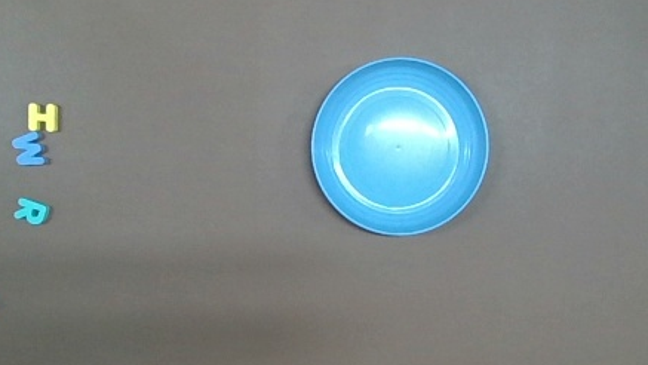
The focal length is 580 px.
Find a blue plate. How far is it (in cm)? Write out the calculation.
Position in the image: (401, 128)
Endpoints: (400, 58), (400, 235)
Size in pixels = 235 − 58 = 177 px
Real size ≈ 19.7 cm
Distance = focal length × real size ÷ size in pixels = 580 × 19.7 ÷ 177 = 64.6 cm
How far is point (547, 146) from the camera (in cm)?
66.3
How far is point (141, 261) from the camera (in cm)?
67.4
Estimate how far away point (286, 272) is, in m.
0.675
